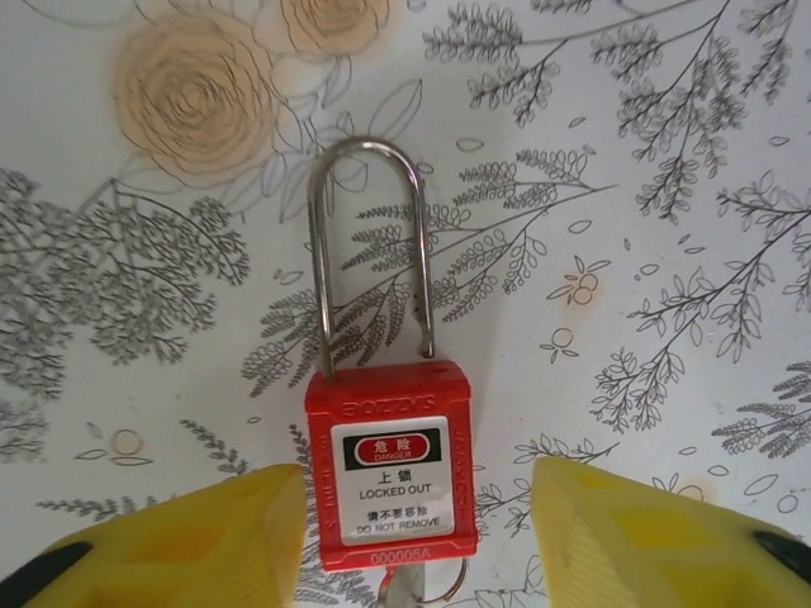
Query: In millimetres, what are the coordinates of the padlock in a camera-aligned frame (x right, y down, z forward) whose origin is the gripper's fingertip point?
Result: (-6, -6, 21)
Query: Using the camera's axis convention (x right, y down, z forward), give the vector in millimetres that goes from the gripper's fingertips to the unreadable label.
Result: (-6, 4, 23)
